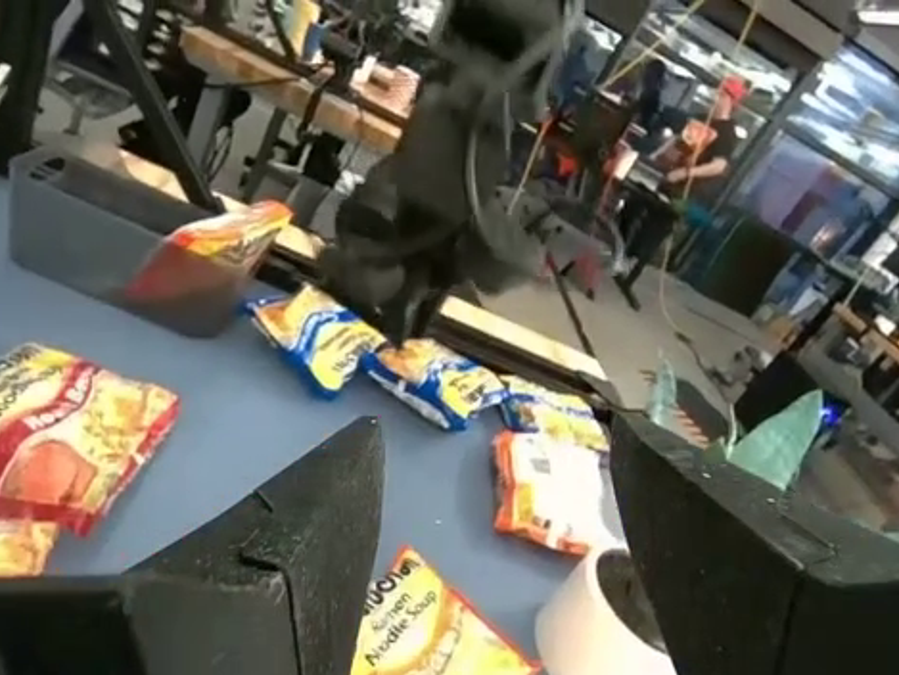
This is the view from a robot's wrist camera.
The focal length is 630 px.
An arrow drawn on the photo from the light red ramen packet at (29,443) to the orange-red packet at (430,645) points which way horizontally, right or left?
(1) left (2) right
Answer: 2
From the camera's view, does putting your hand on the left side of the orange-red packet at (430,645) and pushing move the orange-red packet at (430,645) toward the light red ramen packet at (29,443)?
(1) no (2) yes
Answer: 1
